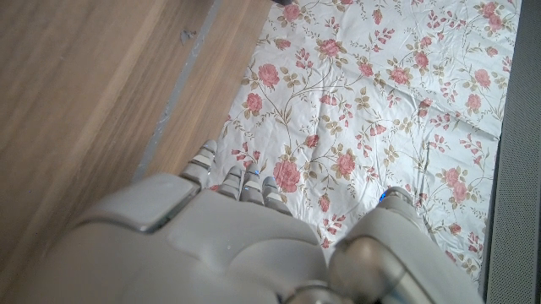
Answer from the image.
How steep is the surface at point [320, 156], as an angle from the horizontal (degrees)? 86
